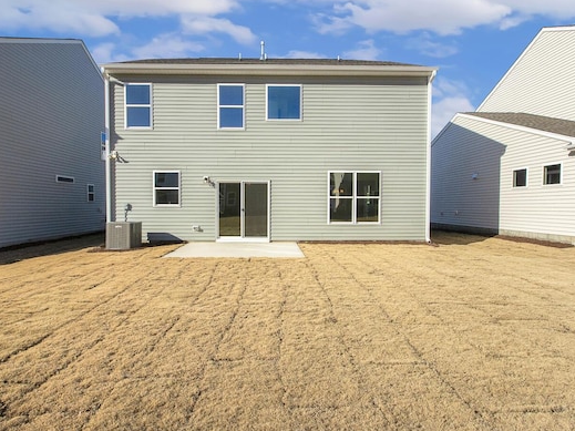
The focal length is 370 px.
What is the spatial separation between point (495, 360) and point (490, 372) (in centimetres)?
29

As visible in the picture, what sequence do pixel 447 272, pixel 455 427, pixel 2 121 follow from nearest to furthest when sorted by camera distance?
pixel 455 427
pixel 447 272
pixel 2 121

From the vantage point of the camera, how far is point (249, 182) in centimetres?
1166

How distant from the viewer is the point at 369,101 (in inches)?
469

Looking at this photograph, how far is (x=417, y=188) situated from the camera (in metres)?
12.1

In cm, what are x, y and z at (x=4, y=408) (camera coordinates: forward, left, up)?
(244, 190, -130)

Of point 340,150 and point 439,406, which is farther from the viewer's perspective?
point 340,150

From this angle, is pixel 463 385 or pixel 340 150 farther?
pixel 340 150

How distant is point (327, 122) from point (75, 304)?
9075 mm

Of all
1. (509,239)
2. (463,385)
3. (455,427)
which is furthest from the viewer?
(509,239)

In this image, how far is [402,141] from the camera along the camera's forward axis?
12.0 metres

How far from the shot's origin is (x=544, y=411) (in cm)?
252

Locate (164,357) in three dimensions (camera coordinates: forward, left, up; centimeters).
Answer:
(327, 110, -126)

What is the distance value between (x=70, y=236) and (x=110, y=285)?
10.7 m

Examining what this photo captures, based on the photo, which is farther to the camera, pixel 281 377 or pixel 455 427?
pixel 281 377

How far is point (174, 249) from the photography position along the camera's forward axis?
1017 cm

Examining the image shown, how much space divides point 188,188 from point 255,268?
5045 millimetres

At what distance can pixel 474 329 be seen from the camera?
4.06 meters

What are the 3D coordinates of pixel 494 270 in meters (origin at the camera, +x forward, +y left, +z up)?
(7.59, -4.16, -1.11)

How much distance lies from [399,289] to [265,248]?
513 cm

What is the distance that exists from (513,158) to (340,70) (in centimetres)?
778

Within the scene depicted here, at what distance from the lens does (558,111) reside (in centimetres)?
1665

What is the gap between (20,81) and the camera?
1188 cm
